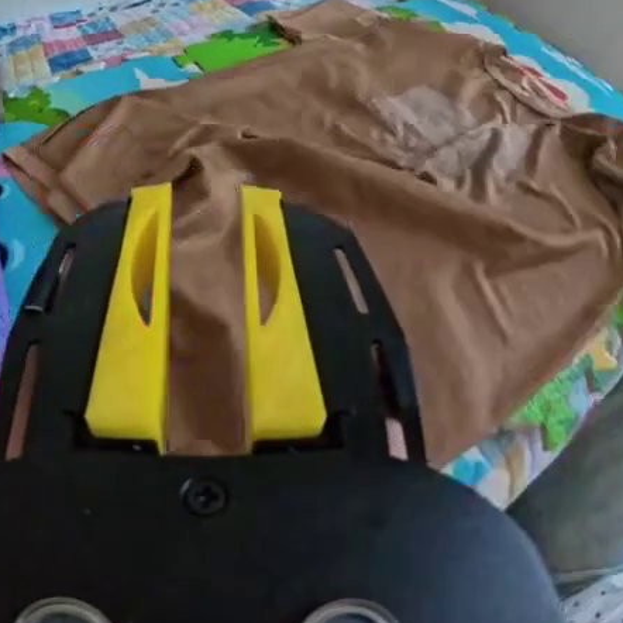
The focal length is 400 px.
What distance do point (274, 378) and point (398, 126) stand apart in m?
0.45

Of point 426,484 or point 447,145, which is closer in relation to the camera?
point 426,484

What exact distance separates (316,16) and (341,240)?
0.69m

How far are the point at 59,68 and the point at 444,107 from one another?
1.939 feet

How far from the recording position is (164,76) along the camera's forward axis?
462 millimetres

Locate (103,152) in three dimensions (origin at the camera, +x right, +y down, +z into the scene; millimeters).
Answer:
(-231, -169, 374)

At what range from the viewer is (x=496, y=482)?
0.29 metres

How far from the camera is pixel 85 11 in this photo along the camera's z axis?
0.55 m

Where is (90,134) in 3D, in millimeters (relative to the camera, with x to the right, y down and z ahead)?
(-259, -199, 383)

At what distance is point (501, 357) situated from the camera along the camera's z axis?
1.059ft

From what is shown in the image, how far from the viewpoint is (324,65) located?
48.9cm

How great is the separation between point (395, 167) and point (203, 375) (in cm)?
28.6

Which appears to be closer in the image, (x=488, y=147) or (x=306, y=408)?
(x=306, y=408)

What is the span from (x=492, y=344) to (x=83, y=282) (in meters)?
0.32

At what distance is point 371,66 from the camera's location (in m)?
0.50

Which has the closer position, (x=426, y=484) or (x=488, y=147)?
(x=426, y=484)

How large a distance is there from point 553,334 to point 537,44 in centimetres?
67.1

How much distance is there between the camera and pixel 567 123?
48.0cm

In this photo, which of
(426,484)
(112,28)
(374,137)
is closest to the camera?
(426,484)

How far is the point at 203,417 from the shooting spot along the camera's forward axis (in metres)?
0.28

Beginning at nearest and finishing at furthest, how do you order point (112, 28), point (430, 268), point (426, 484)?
point (426, 484), point (430, 268), point (112, 28)

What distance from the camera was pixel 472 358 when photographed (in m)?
0.32

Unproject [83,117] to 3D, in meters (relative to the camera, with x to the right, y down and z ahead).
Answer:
(-0.280, -0.230, 0.392)
